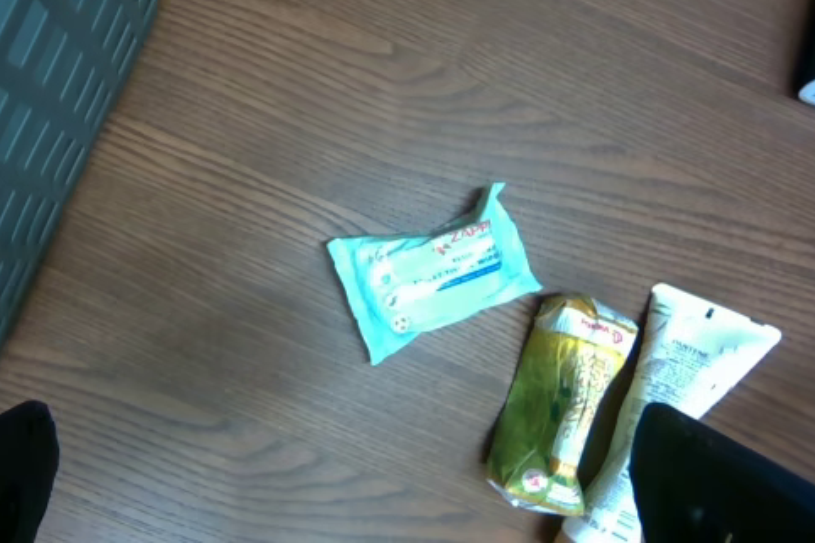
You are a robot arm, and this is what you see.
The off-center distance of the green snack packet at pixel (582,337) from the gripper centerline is 15.4 centimeters to the right.
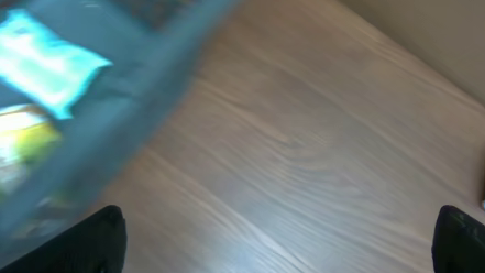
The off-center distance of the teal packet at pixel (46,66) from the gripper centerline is 26.2 centimeters to the left.
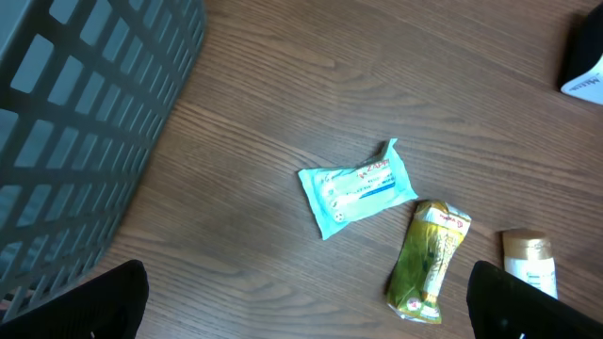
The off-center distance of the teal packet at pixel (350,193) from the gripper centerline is 5.5 centimeters to the right.
